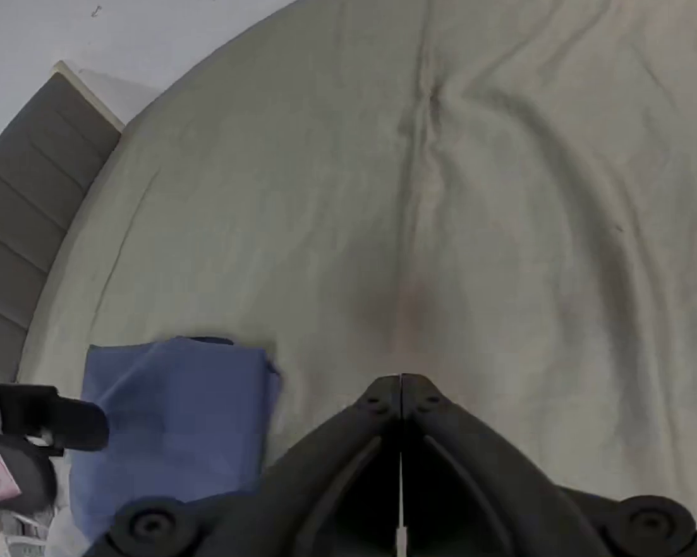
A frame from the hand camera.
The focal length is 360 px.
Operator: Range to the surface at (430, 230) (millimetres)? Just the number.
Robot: 231
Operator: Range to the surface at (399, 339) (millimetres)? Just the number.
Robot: 208
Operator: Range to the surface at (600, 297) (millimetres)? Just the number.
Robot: 155
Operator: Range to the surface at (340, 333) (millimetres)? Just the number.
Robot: 231
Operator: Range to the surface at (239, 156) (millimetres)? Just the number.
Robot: 425
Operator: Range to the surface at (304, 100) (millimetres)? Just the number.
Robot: 414
